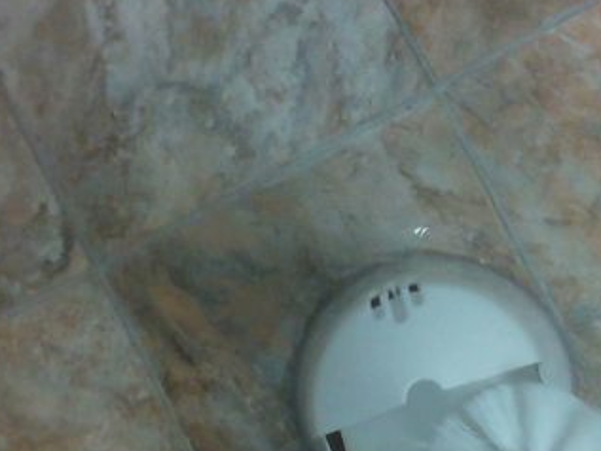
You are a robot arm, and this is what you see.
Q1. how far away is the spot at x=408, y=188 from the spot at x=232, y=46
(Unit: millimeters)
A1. 116mm

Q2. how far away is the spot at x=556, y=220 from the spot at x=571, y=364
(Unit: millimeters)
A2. 73mm

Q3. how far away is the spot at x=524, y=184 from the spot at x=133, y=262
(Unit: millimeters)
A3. 202mm

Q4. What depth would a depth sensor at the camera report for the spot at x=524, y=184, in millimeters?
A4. 572mm

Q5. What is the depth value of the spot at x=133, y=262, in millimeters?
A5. 595mm

